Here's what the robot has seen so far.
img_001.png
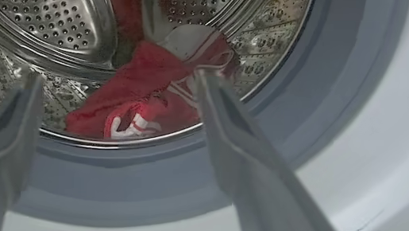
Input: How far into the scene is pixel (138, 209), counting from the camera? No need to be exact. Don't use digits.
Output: Thirty-two centimetres.
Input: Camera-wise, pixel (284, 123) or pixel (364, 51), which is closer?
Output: Pixel (364, 51).
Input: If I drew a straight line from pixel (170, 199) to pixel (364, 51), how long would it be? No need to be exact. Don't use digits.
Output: Seventeen centimetres.
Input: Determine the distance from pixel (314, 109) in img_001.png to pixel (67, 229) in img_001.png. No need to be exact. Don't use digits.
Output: Twenty-one centimetres.
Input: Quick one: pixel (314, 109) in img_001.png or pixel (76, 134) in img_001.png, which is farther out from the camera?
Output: Pixel (76, 134) in img_001.png.
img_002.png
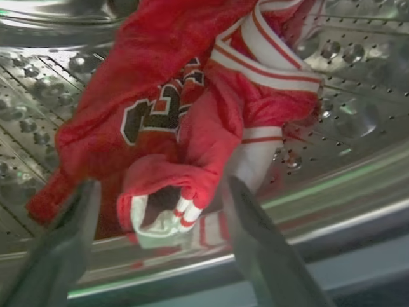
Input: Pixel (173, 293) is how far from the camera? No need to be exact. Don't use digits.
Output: Thirteen centimetres.
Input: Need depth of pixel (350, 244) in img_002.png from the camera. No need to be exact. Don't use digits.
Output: Thirteen centimetres.
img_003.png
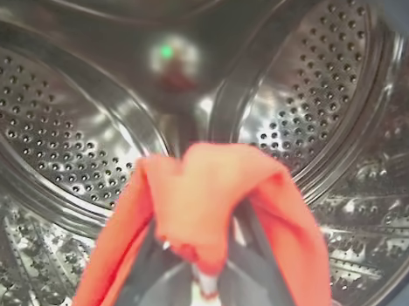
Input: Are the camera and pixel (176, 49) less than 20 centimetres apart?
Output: No.
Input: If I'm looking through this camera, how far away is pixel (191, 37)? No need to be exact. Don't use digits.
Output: Forty-nine centimetres.
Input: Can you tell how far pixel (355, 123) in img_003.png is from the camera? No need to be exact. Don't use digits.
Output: Fifty-six centimetres.
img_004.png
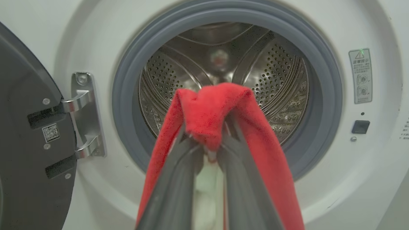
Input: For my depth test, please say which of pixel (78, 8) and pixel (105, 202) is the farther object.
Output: Pixel (105, 202).
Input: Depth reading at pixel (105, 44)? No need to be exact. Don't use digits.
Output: Twenty-nine centimetres.
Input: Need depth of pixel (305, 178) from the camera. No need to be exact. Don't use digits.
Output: Thirty-eight centimetres.
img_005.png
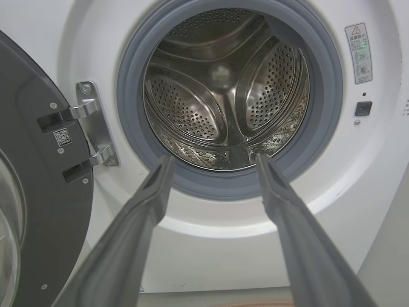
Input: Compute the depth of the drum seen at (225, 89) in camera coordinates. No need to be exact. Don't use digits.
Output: Sixty-eight centimetres.
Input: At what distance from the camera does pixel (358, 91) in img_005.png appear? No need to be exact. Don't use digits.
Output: Twenty-nine centimetres.
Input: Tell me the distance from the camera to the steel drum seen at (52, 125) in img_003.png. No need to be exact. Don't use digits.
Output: Fifty-five centimetres.
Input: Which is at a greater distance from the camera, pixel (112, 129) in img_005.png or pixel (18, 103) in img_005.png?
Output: Pixel (112, 129) in img_005.png.
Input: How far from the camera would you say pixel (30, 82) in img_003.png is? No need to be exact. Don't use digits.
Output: Fifty-three centimetres.
